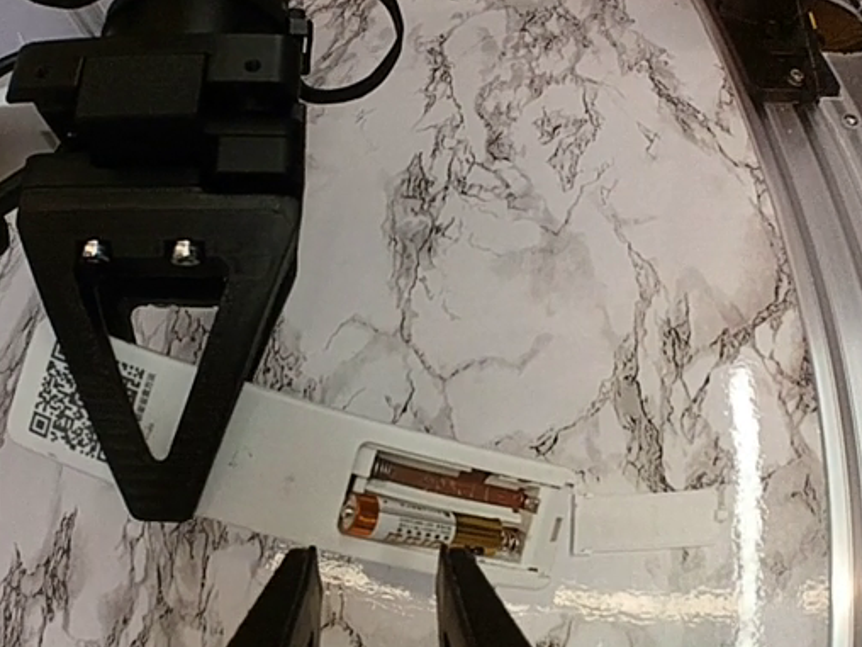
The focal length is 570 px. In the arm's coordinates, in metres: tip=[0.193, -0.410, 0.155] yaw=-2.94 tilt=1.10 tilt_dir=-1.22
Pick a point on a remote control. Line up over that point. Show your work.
Remote control: pixel (285, 450)
Where the gripper would land: (483, 615)
Offset right in the image ≈ -0.027 m
Offset up in the image ≈ 0.032 m
Image right, in the arm's axes = (cos(yaw), sin(yaw)) = (cos(-2.94), sin(-2.94)) = (-0.980, -0.200)
Image up, in the arm's axes = (-sin(yaw), cos(yaw)) = (0.200, -0.980)
Move = offset right · image right + offset up · image up = -0.027 · (-0.980, -0.200) + 0.032 · (0.200, -0.980) = (0.033, -0.026) m
New position = tip + move = (0.193, -0.410) + (0.033, -0.026) = (0.226, -0.436) m
Length of the move = √(0.033² + (-0.026)²) = 0.042 m
Lined up already (within 0.02 m)? 0.042 ≥ 0.02, so no
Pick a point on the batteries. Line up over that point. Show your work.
Batteries: pixel (433, 522)
Where the gripper would land: (483, 615)
Offset right in the image ≈ 0.003 m
Offset up in the image ≈ 0.018 m
Image right, in the arm's axes = (cos(yaw), sin(yaw)) = (cos(-2.94), sin(-2.94)) = (-0.980, -0.200)
Image up, in the arm's axes = (-sin(yaw), cos(yaw)) = (0.200, -0.980)
Move = offset right · image right + offset up · image up = 0.003 · (-0.980, -0.200) + 0.018 · (0.200, -0.980) = (0.001, -0.018) m
New position = tip + move = (0.193, -0.410) + (0.001, -0.018) = (0.194, -0.428) m
Length of the move = √(0.001² + (-0.018)²) = 0.018 m
Lined up already (within 0.02 m)? 0.018 < 0.02, so yes
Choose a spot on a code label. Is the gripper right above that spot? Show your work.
Code label: pixel (73, 408)
Where the gripper would land: (483, 615)
Offset right in the image ≈ -0.074 m
Offset up in the image ≈ 0.037 m
Image right, in the arm's axes = (cos(yaw), sin(yaw)) = (cos(-2.94), sin(-2.94)) = (-0.980, -0.200)
Image up, in the arm's axes = (-sin(yaw), cos(yaw)) = (0.200, -0.980)
Move = offset right · image right + offset up · image up = -0.074 · (-0.980, -0.200) + 0.037 · (0.200, -0.980) = (0.080, -0.021) m
New position = tip + move = (0.193, -0.410) + (0.080, -0.021) = (0.273, -0.431) m
Length of the move = √(0.080² + (-0.021)²) = 0.083 m
Lined up (within 0.02 m)? 0.083 ≥ 0.02, so no
